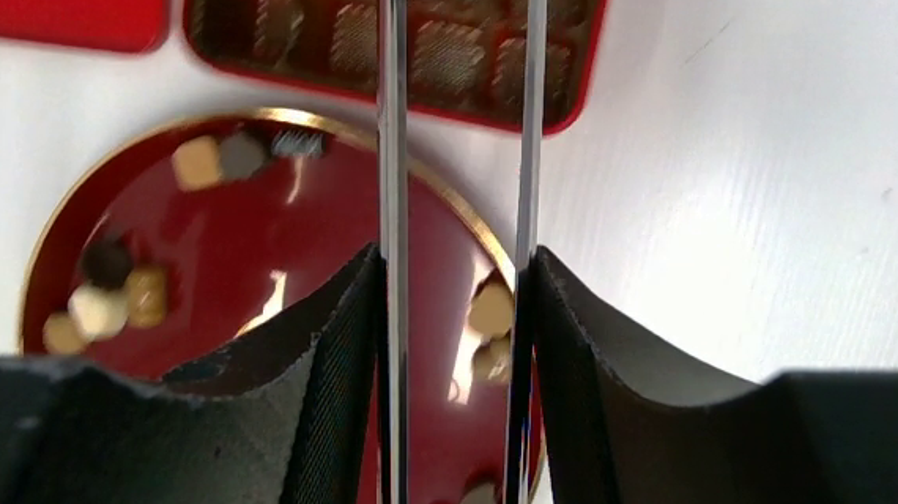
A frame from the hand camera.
Q: The brown cell tray seen at (x=281, y=10), left or right of the fingertips, and how much?
A: Left by 8.6cm.
